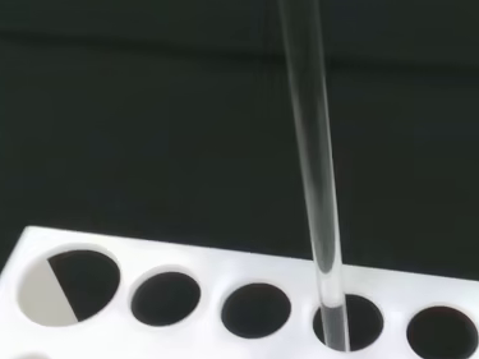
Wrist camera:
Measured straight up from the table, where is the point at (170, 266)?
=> about 0.088 m
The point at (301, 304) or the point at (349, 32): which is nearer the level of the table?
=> the point at (349, 32)
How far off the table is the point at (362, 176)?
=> about 0.000 m
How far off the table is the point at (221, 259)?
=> about 0.088 m
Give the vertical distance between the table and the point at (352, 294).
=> about 0.087 m
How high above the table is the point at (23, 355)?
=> about 0.088 m
